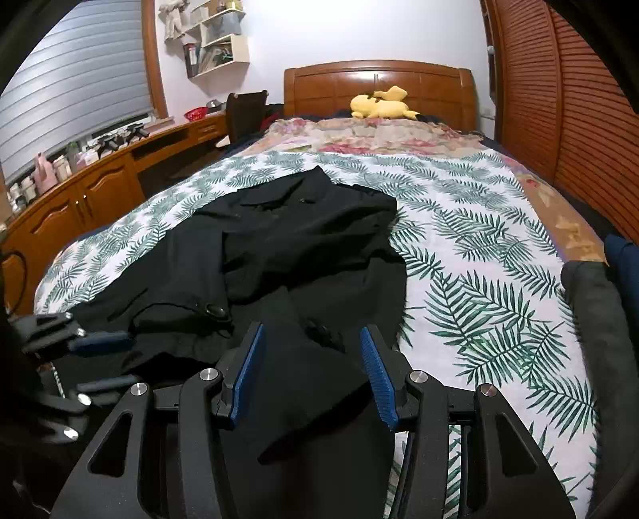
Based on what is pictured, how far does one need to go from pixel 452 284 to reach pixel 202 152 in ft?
6.226

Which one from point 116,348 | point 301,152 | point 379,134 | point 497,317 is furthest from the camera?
point 379,134

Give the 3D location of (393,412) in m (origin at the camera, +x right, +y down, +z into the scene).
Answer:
(0.025, 0.046, 0.064)

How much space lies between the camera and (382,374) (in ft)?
0.265

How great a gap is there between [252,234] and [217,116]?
5.809ft

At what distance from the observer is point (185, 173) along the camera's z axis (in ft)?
4.430

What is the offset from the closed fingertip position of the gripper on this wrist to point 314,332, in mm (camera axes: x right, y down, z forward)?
(1, 21, 75)

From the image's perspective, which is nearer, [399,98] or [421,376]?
[421,376]

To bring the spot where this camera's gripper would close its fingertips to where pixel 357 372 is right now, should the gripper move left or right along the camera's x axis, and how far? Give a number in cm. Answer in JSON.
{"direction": "right", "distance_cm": 3.3}

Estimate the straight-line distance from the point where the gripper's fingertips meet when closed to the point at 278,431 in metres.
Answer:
0.083

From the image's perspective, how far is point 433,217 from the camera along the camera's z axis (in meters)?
0.419

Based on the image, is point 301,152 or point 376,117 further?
point 376,117

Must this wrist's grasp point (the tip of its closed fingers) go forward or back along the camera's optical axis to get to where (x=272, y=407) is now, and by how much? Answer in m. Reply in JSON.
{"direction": "forward", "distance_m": 0.030}

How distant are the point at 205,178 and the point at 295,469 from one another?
92.6 centimetres

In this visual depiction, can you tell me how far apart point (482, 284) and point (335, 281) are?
0.203 metres

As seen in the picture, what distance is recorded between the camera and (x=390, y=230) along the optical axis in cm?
40.2

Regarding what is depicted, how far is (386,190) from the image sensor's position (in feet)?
1.789

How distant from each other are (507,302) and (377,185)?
425mm

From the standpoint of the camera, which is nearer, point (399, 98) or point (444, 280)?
point (444, 280)

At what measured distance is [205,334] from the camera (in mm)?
234

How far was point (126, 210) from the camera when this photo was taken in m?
1.070

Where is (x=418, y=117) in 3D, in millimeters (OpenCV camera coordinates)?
(669, -928, 1240)

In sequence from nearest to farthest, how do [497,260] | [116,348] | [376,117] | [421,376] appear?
1. [421,376]
2. [116,348]
3. [497,260]
4. [376,117]

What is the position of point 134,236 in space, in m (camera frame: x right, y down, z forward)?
(-0.463, -0.077, 0.518)

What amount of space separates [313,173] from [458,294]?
1.545 ft

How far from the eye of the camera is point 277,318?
241mm

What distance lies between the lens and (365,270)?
311 mm
